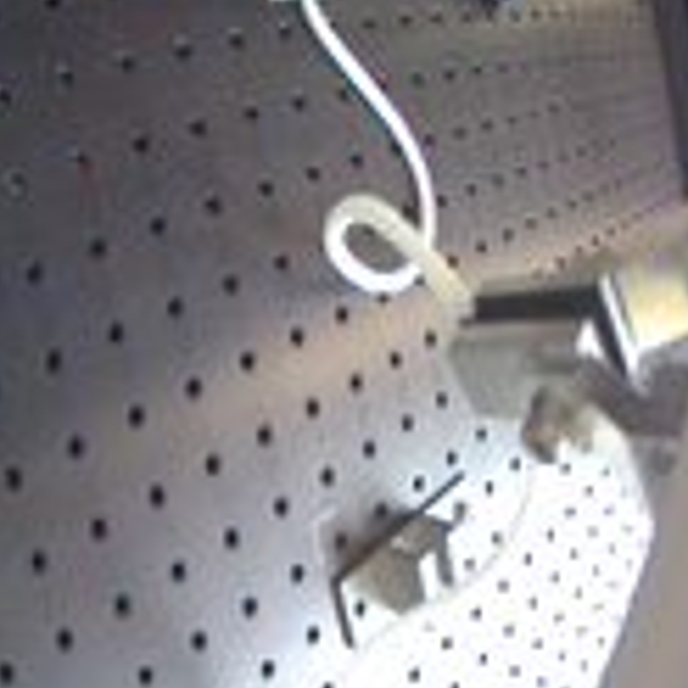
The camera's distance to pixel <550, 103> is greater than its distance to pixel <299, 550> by 0.103 m.
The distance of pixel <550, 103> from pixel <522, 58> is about 0.033 m.
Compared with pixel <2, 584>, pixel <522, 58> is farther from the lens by 0.158 m.
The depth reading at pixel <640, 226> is 0.424 m.
